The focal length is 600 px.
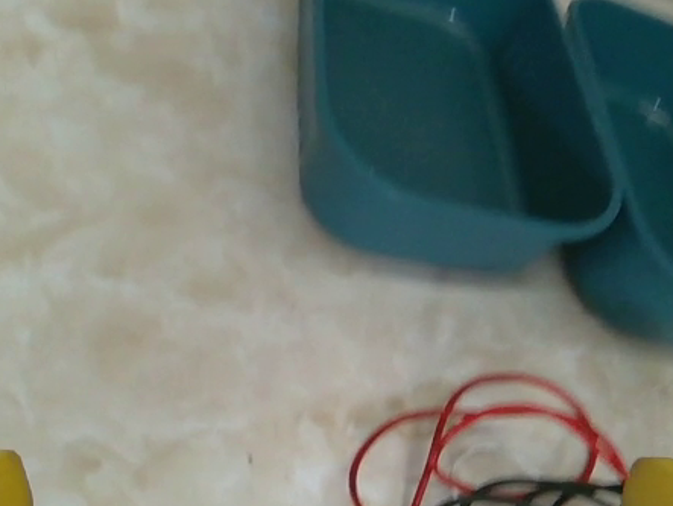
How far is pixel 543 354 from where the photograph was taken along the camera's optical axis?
317mm

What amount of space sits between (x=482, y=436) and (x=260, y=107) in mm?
209

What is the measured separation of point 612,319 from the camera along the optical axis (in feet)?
1.096

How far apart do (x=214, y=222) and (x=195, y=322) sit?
54 millimetres

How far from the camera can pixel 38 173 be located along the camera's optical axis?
0.872 ft

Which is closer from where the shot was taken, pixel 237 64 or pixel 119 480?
pixel 119 480

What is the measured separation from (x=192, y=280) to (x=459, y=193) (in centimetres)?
16.9

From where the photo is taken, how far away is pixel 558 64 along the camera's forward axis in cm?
36.2

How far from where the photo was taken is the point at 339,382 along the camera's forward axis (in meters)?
0.266

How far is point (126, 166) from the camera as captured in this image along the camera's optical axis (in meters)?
0.285

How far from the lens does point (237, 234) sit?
0.287 meters

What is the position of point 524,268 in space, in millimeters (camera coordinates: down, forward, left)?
(9, 346, -108)

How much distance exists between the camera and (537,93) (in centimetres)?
37.4

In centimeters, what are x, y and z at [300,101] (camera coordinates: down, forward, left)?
(-8.4, 33.1, 2.0)

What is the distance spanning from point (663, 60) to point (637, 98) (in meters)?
0.033

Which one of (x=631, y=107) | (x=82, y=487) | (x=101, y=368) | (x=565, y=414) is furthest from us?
(x=631, y=107)

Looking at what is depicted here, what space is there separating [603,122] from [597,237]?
0.207 feet

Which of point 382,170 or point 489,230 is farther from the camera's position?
point 382,170

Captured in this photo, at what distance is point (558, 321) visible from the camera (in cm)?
33.3

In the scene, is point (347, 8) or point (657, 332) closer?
point (657, 332)

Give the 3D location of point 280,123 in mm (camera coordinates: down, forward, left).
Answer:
(-72, 335, 32)

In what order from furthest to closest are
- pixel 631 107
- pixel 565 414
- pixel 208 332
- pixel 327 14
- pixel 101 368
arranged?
pixel 631 107 → pixel 327 14 → pixel 565 414 → pixel 208 332 → pixel 101 368

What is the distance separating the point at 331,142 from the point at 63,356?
13.7 centimetres
